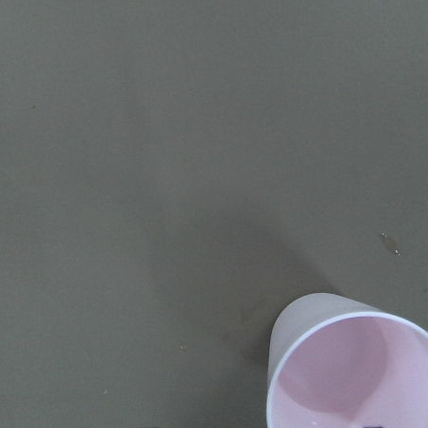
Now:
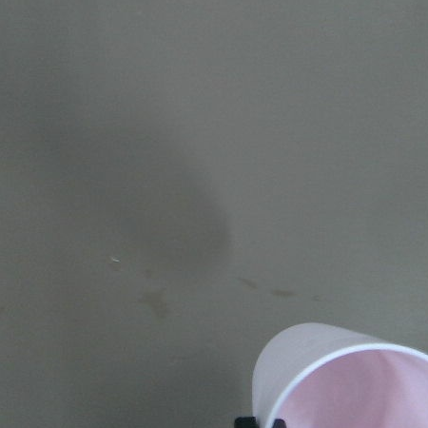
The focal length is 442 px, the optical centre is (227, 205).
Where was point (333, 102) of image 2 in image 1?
out of view
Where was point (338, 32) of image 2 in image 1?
out of view
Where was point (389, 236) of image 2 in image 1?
out of view
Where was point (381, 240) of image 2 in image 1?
out of view
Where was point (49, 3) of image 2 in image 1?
out of view
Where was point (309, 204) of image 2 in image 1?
out of view
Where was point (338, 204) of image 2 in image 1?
out of view
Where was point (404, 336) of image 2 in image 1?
out of view
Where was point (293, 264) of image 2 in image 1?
out of view
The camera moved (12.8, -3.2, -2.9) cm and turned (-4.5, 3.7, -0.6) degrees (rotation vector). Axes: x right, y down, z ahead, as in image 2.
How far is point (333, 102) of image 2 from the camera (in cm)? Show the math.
Same point in image 1: out of view, so can't triangulate
Depth ≈ 28.0 cm
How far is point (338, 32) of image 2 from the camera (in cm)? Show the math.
Same point in image 1: out of view, so can't triangulate
Depth ≈ 27.5 cm
